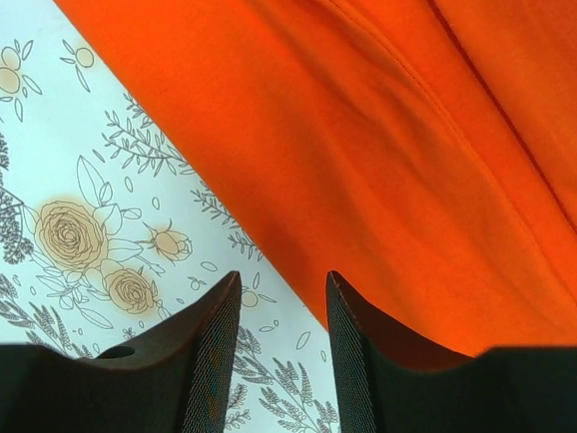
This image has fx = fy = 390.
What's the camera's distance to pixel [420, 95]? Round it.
0.15m
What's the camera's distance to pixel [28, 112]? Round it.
0.18m
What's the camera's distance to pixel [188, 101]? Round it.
0.16m
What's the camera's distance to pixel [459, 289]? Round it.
0.17m
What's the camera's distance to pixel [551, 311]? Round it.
0.17m
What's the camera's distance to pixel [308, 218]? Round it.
0.17m
